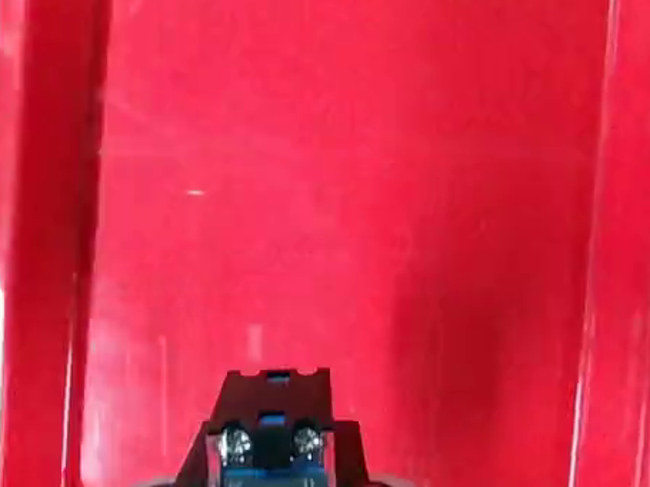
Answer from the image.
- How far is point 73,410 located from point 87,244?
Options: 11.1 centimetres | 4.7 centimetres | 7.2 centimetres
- 7.2 centimetres
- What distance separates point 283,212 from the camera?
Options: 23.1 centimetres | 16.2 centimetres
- 23.1 centimetres
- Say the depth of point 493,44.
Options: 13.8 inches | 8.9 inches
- 8.9 inches
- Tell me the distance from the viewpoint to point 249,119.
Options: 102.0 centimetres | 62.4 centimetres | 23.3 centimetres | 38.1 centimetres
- 23.3 centimetres
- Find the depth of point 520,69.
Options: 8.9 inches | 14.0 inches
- 8.9 inches
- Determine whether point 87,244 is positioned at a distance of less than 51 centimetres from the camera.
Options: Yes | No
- Yes
